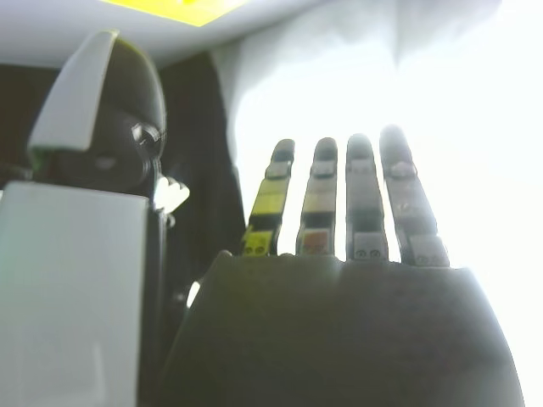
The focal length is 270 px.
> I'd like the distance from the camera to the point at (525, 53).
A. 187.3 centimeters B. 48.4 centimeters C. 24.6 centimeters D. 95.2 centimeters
C.
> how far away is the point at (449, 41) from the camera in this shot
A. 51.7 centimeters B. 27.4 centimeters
B.
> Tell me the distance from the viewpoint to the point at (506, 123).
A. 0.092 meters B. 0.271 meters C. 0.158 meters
B.
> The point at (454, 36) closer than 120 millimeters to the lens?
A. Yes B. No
B.
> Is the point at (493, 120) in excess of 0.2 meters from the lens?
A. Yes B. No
A.
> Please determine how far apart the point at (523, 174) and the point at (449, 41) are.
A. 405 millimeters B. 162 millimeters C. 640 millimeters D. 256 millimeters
B.
